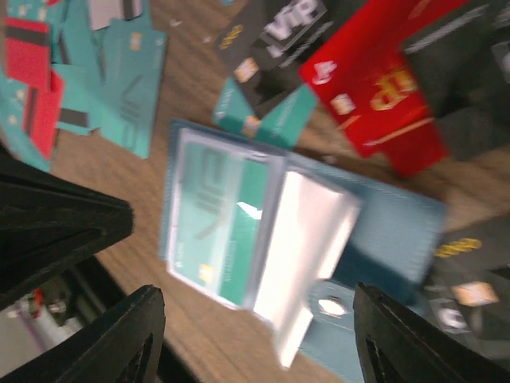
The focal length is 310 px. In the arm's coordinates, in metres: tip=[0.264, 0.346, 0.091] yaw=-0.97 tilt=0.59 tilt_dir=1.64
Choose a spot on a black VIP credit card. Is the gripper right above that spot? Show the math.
Black VIP credit card: pixel (273, 35)
Where the gripper would land: (316, 252)
Error right in the image ≈ -0.031 m
Error up in the image ≈ 0.103 m
Image right, in the arm's axes = (cos(yaw), sin(yaw)) = (cos(-0.97), sin(-0.97)) = (0.565, -0.825)
Image up, in the arm's axes = (-sin(yaw), cos(yaw)) = (0.825, 0.565)
Move = error right * image right + error up * image up = -0.031 * (0.565, -0.825) + 0.103 * (0.825, 0.565) = (0.067, 0.084) m
New position = tip + move = (0.264, 0.346) + (0.067, 0.084) = (0.331, 0.430) m
Distance to move = sqrt(0.067^2 + 0.084^2) = 0.107 m
Lined up (within 0.02 m)? 0.107 >= 0.02, so no
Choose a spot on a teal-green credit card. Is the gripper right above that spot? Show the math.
Teal-green credit card: pixel (220, 185)
Where the gripper would land: (316, 252)
Error right in the image ≈ -0.057 m
Error up in the image ≈ 0.026 m
Image right, in the arm's axes = (cos(yaw), sin(yaw)) = (cos(-0.97), sin(-0.97)) = (0.565, -0.825)
Image up, in the arm's axes = (-sin(yaw), cos(yaw)) = (0.825, 0.565)
Move = error right * image right + error up * image up = -0.057 * (0.565, -0.825) + 0.026 * (0.825, 0.565) = (-0.011, 0.062) m
New position = tip + move = (0.264, 0.346) + (-0.011, 0.062) = (0.253, 0.408) m
Distance to move = sqrt((-0.011)^2 + 0.062^2) = 0.063 m
Lined up (within 0.02 m)? 0.063 >= 0.02, so no
